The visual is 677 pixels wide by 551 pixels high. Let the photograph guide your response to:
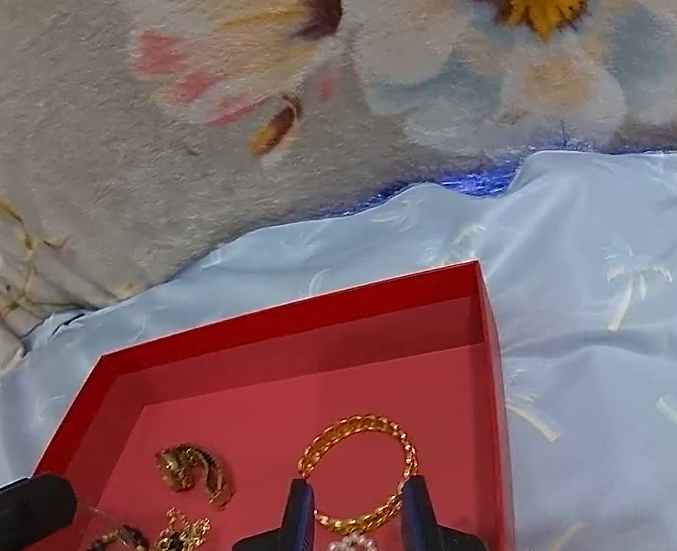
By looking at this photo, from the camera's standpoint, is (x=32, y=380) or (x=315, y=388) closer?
(x=315, y=388)

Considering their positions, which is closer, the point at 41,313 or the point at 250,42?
the point at 250,42

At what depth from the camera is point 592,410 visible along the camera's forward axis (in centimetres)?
18.8

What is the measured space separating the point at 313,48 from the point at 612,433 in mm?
273

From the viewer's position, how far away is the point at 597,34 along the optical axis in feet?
0.850

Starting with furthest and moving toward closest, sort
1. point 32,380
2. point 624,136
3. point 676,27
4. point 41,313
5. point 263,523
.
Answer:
point 41,313 → point 32,380 → point 624,136 → point 676,27 → point 263,523

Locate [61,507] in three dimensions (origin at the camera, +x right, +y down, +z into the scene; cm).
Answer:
(-9.0, 6.9, 13.1)

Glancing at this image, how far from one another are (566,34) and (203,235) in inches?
12.70

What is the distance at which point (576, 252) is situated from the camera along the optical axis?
9.36 inches

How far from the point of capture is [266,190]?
39.1 centimetres

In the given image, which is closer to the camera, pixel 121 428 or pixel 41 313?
pixel 121 428

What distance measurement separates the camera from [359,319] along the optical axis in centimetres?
25.4

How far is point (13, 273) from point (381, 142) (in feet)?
1.398

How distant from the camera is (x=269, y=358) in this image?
0.278m

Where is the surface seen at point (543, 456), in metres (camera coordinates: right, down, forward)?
(0.083, 0.070, 0.182)

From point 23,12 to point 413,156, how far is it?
1.013 ft

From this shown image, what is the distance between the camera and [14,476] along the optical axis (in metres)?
0.308

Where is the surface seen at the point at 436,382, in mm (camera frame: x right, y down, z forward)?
(47, 51, 238)

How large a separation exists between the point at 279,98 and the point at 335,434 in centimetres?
22.4

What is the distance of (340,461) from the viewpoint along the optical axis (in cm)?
21.9

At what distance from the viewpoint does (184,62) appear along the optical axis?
12.42 inches

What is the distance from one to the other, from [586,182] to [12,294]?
0.594 m

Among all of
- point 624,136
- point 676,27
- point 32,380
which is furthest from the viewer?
point 32,380
